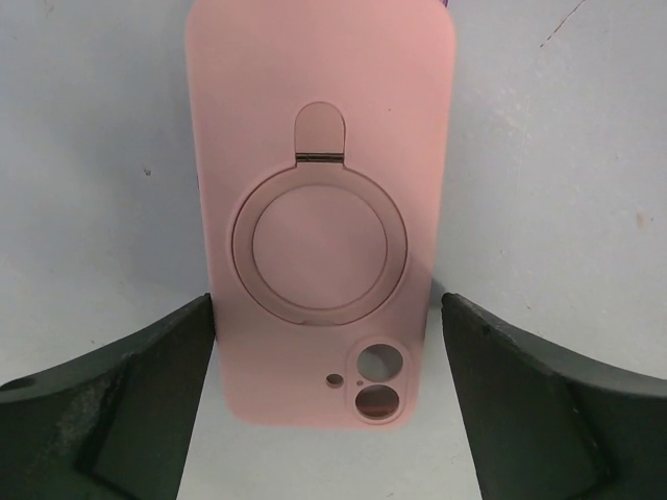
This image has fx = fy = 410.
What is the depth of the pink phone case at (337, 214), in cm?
12.3
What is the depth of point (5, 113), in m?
0.138
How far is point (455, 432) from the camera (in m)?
0.169
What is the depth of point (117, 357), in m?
0.087
